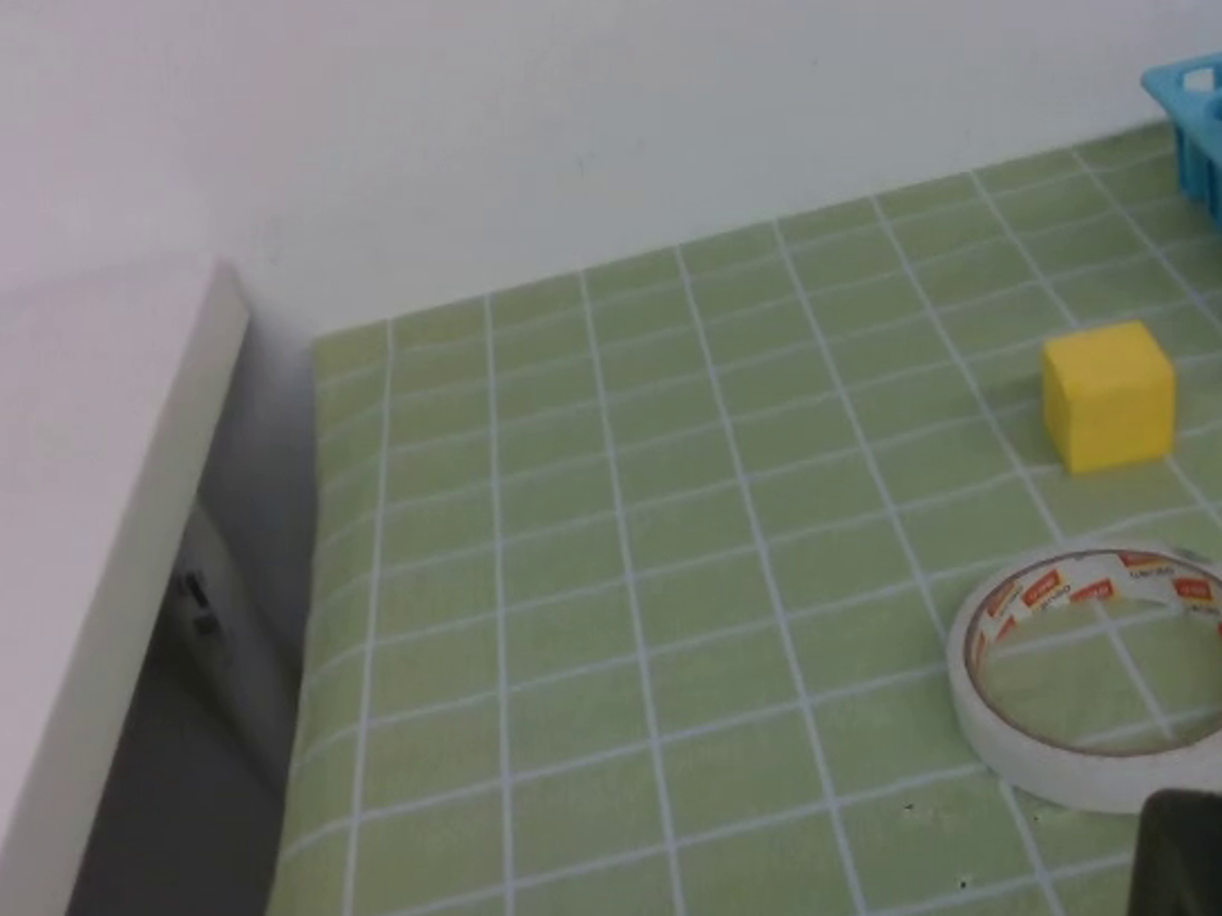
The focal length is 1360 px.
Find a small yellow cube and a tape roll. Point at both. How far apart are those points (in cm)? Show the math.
Small yellow cube: at (1109, 383), depth ≈ 48.8 cm
Tape roll: at (1055, 579), depth ≈ 45.4 cm
Difference across the image ≈ 7.5 cm
Depth difference = 48.8 - 45.4 = 3.4 cm
Distance = √(difference across the image² + depth difference²) = √(7.5² + 3.4²) = 8.2 cm
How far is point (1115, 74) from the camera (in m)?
0.70
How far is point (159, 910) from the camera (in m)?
0.82
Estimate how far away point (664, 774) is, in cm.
43.7
